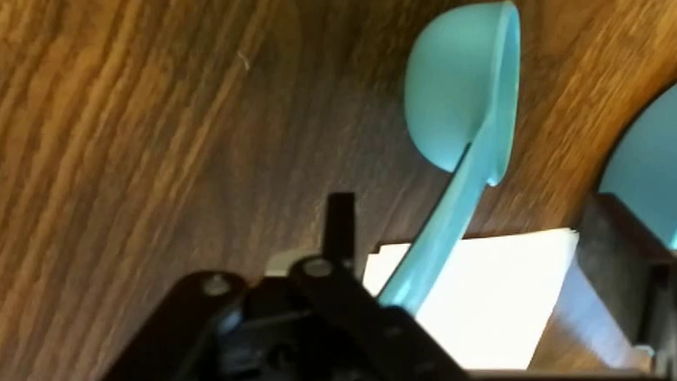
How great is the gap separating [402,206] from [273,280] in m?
0.14

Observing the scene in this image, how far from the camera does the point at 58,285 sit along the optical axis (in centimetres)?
21.4

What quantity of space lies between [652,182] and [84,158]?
226 millimetres

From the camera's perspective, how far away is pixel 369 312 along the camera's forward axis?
102mm

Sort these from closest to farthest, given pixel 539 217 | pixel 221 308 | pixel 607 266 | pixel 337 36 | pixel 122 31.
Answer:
pixel 221 308, pixel 607 266, pixel 122 31, pixel 337 36, pixel 539 217

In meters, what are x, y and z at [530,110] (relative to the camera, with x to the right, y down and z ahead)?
(0.083, -0.035, 0.273)

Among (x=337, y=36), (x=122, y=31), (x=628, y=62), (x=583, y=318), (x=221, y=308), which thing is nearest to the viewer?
(x=221, y=308)

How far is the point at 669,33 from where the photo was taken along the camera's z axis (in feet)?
0.95

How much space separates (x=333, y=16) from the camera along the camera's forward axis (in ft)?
0.69

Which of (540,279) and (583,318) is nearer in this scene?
(540,279)

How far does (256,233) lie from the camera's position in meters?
0.24

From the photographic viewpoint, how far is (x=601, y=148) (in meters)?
0.31

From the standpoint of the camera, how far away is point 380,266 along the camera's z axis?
27.6cm

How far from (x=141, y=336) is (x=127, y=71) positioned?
0.359ft

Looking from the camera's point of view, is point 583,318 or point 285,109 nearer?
point 285,109

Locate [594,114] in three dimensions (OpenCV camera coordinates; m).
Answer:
(0.119, -0.035, 0.292)

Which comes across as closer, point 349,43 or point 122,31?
point 122,31

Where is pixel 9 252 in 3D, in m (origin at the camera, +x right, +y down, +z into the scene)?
(-0.102, 0.019, 0.201)

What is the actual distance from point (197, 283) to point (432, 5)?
15.0 cm

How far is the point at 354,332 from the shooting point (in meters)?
0.10

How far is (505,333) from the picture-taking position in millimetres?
340

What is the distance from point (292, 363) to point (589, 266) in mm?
83
